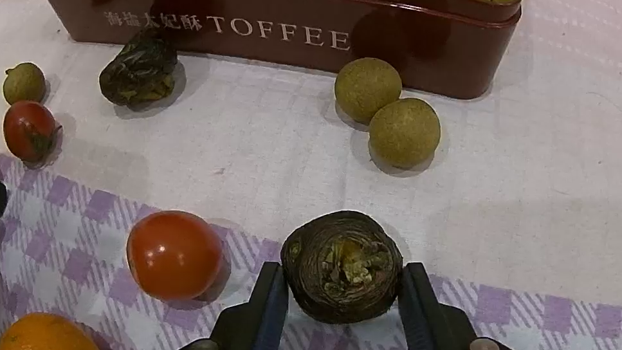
| Distance (the tomato @ x=174, y=254, the dark wrinkled fruit @ x=342, y=266) (inches) | 1.9 |
| the dark wrinkled fruit @ x=342, y=266 depth value (inches) | 4.3 |
| required jaw opening for the dark wrinkled fruit @ x=342, y=266 (inches) | 1.3 |
